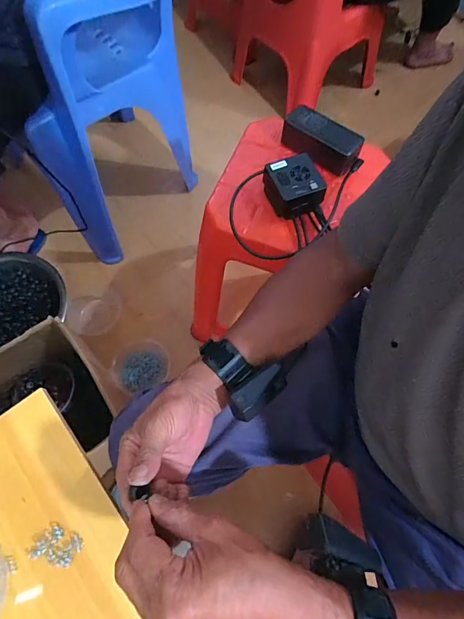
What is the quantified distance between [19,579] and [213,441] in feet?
0.743

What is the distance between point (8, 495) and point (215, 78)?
4.067 feet

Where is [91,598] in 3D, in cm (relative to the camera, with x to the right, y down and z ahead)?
(-13.6, 27.9, 35.8)

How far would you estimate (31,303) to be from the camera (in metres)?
0.954

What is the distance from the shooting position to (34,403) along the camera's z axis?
0.429 meters

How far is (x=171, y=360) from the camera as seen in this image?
3.080 ft

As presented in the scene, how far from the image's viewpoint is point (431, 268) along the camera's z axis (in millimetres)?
282

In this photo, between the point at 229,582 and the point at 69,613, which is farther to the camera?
the point at 69,613

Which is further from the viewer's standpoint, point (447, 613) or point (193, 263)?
point (193, 263)

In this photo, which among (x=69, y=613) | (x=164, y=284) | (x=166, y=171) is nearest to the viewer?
(x=69, y=613)

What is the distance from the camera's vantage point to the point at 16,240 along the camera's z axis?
0.952 meters

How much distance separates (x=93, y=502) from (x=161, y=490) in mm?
122

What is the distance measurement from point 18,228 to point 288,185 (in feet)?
2.426

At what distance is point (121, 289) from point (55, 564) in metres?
0.716

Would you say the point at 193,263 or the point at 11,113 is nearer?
the point at 11,113

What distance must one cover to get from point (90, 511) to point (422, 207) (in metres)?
0.429

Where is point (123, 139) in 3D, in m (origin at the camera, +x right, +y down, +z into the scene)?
(-0.329, -0.517, 1.123)

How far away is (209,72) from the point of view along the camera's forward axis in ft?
3.824

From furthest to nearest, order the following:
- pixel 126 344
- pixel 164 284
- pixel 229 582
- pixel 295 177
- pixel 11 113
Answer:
pixel 164 284 → pixel 126 344 → pixel 11 113 → pixel 295 177 → pixel 229 582

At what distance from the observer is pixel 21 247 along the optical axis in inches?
37.80

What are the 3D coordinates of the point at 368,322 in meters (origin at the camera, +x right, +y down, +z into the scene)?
(0.144, 0.014, 0.391)

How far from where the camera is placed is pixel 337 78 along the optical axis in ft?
4.211

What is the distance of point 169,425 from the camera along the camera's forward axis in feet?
1.158
